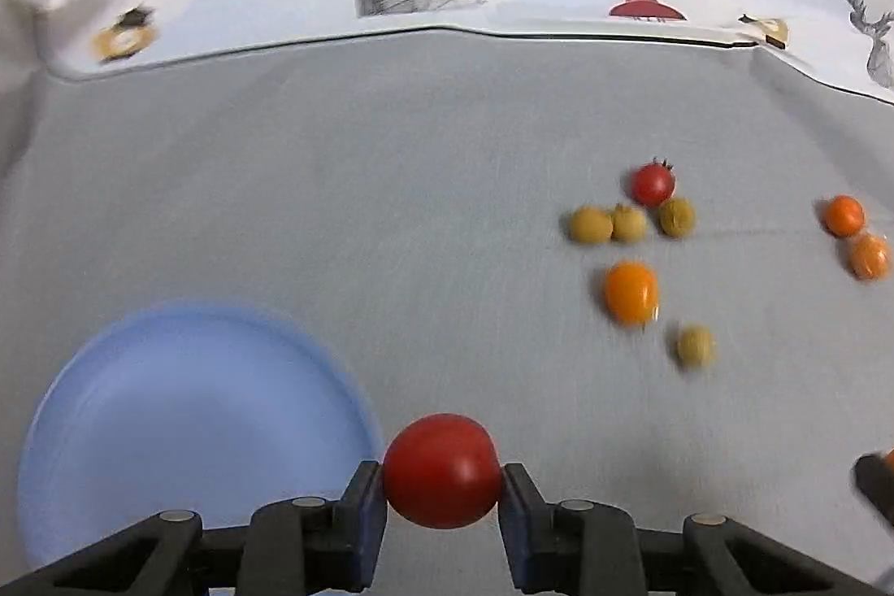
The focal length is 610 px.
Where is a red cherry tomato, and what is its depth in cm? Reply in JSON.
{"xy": [442, 478], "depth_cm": 13.2}
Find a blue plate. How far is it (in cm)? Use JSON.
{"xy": [216, 412], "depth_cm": 30.2}
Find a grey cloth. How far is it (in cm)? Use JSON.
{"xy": [383, 192], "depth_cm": 38.5}
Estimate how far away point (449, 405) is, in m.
0.33
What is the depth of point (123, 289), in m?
0.33
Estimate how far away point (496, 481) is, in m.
0.14
